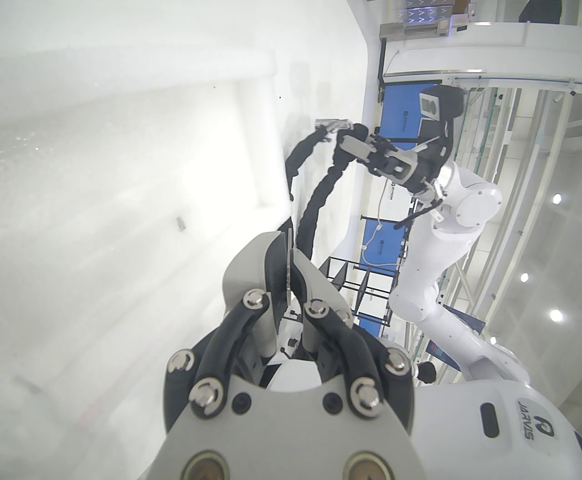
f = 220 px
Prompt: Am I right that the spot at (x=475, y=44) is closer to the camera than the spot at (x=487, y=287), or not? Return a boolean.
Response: True

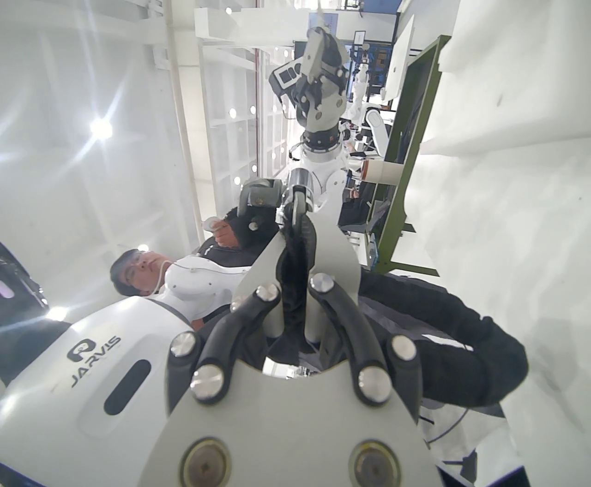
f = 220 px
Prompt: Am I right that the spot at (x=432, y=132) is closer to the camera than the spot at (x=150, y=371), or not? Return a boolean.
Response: False

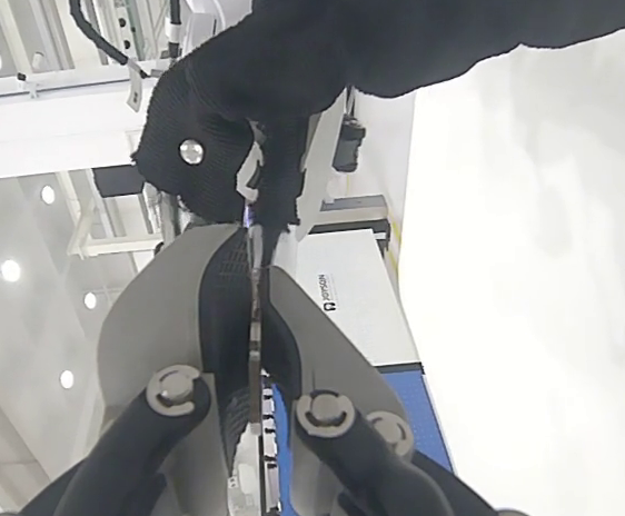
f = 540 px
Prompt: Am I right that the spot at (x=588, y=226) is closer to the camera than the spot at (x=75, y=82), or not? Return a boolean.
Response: True

